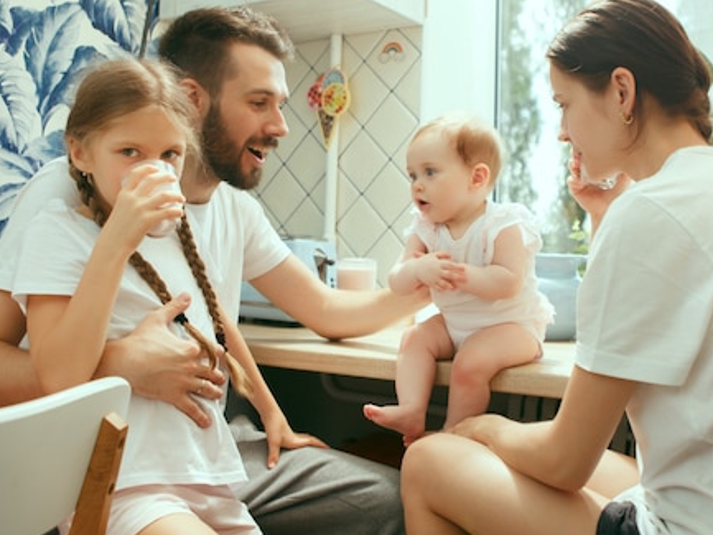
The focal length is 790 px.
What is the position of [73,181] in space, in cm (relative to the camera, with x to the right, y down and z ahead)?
(-49, -15, 141)

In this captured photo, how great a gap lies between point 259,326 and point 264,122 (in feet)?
1.84

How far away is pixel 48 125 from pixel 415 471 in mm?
1595

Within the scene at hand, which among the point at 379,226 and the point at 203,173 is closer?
the point at 203,173

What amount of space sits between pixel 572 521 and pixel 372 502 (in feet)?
1.48

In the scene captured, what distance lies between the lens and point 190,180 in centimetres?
161

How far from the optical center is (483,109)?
8.31 feet

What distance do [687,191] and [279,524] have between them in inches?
36.6

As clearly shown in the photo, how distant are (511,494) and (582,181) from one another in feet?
2.30

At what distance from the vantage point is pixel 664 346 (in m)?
0.92

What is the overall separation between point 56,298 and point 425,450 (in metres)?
0.60

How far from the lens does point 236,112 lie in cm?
168

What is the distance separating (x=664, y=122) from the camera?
1098 mm

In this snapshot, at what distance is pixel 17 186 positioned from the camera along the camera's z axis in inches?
87.7

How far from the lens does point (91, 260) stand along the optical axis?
1.17m

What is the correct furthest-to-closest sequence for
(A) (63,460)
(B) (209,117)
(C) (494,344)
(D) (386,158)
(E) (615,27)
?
(D) (386,158)
(B) (209,117)
(C) (494,344)
(E) (615,27)
(A) (63,460)

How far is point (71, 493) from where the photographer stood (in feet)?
2.83

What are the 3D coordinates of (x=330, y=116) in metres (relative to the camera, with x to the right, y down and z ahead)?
(-0.08, -0.46, 2.45)

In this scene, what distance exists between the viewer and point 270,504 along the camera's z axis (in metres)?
1.44

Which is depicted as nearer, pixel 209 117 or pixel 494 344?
pixel 494 344

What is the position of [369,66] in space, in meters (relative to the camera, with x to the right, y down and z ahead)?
(0.04, -0.61, 2.44)

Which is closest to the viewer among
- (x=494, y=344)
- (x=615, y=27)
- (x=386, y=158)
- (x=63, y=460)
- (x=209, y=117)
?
(x=63, y=460)

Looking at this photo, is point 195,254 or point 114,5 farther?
point 114,5
